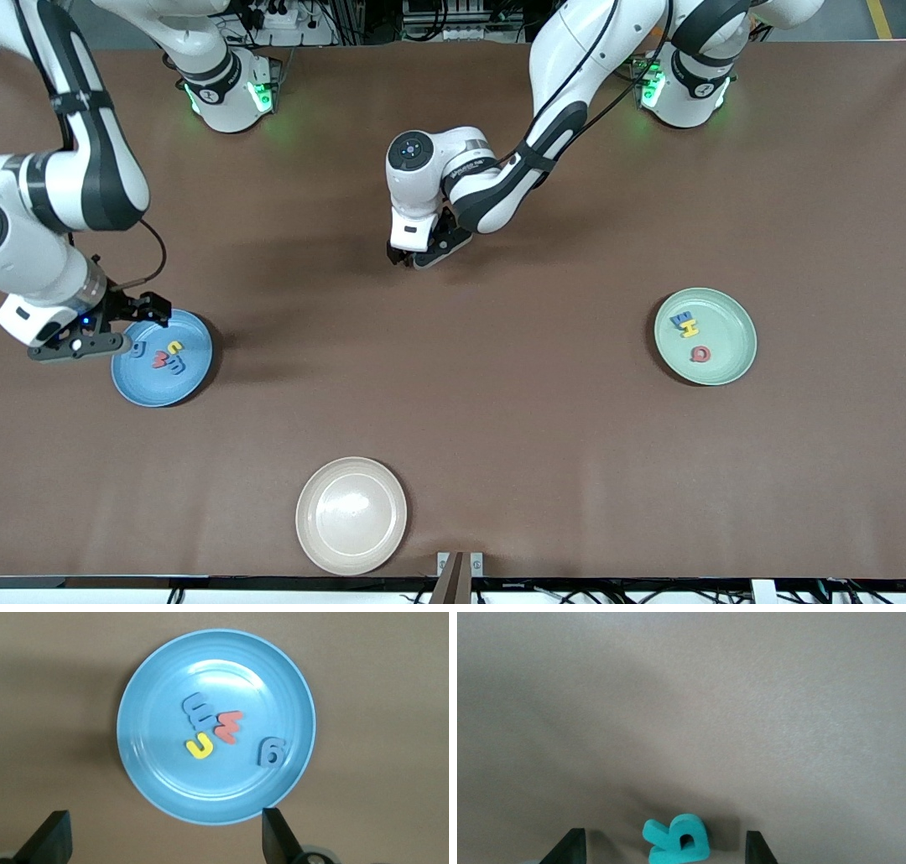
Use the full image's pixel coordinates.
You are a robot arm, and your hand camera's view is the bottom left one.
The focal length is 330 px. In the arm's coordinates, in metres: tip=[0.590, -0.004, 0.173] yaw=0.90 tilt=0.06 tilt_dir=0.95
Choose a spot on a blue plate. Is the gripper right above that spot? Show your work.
Blue plate: at (162, 768)
Spot straight below the gripper: (166, 734)
Error right in the picture: about -0.006 m
Error up in the picture: about -0.036 m
Picture right, in the arm's axes = (cos(yaw), sin(yaw)) = (cos(0.90), sin(0.90)) = (0.622, 0.783)
Picture up, in the arm's axes = (-sin(yaw), cos(yaw)) = (-0.783, 0.622)
Move = error right * picture right + error up * picture up = -0.006 * (0.622, 0.783) + (-0.036) * (-0.783, 0.622) = (0.024, -0.027) m
New position = tip + move = (0.590, -0.004) + (0.024, -0.027) = (0.614, -0.031) m
Length of the move = sqrt(0.024^2 + (-0.027)^2) = 0.036 m
Lined up (within 0.02 m)? 0.036 >= 0.02, so no
